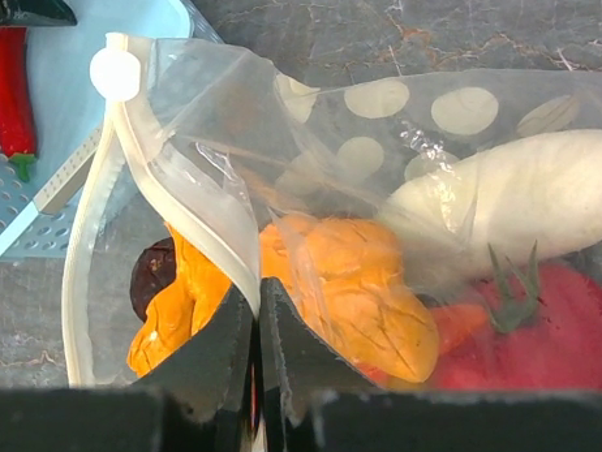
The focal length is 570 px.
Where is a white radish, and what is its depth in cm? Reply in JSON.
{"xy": [551, 189], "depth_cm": 23.1}
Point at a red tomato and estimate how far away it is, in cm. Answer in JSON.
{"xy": [567, 351], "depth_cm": 22.8}
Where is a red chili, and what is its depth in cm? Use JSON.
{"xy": [11, 100], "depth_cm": 44.8}
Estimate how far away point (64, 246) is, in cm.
40.3
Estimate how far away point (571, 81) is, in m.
0.280
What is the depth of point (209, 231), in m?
0.141
